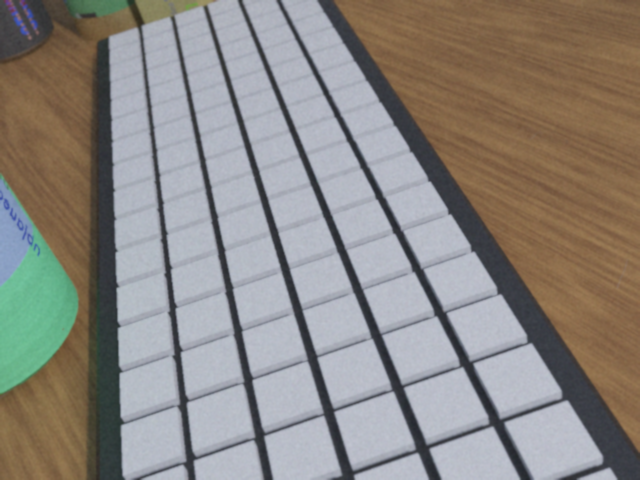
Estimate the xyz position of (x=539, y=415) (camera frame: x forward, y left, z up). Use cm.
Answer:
(17.3, -5.2, -4.2)

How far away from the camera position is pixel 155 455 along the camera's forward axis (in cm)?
19.0

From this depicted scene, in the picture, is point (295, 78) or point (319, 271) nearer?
point (319, 271)

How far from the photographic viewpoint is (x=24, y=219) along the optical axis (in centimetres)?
23.4

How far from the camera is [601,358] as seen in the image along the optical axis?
0.657 ft

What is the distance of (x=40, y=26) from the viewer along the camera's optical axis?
449mm

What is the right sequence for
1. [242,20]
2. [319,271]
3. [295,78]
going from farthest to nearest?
[242,20], [295,78], [319,271]

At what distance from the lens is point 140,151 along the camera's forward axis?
0.304 m

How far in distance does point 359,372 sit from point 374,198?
74mm

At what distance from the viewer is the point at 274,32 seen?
35.7 centimetres

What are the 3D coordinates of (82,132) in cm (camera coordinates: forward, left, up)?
(36.3, 11.9, 5.4)

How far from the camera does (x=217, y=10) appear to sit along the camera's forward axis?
1.290 feet

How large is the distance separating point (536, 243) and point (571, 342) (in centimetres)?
4.2

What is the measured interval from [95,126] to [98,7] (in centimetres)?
10.3

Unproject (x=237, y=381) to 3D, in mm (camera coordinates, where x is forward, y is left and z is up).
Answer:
(204, 23, -40)

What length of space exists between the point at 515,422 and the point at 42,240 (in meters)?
0.164

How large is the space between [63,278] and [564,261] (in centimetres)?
16.8

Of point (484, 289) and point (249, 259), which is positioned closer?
point (484, 289)

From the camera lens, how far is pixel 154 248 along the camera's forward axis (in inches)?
9.99

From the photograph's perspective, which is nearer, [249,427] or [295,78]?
[249,427]

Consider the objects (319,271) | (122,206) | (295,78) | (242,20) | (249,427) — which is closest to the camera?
(249,427)

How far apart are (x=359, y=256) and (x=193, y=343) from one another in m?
0.057

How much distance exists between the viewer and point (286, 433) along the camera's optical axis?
186 mm
